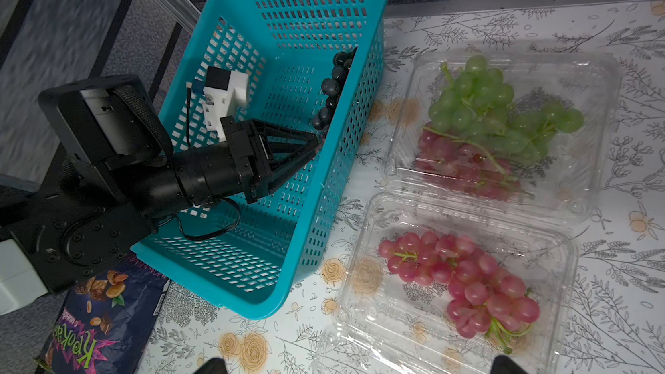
Prompt: What is the Euclidean distance from the gripper fingertips to the basket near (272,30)?
Response: 45.0 centimetres

Prompt: gripper has to go right for the container near (395,352)? Write 1 for yes and 0 for no.
Response: 1

Prompt: How far must you still advance to be level with the container near (395,352)?
Response: 13.1 centimetres

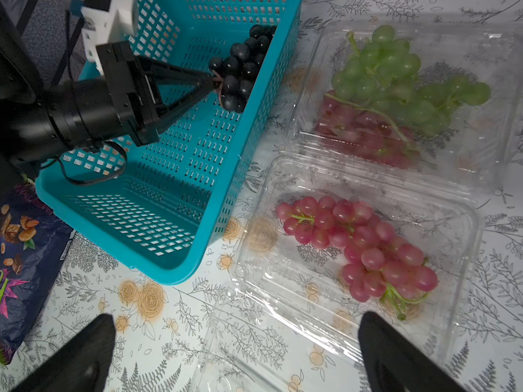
Prompt: What is the Euclidean distance from the gripper fingertips to the basket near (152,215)?
Response: 26.0 centimetres

Prompt: gripper has to go right for the container near (457,160)? Write 1 for yes and 0 for no.
Response: 1

Prompt: How far must you still advance to be level with the container near (457,160)?
Response: 16.7 centimetres

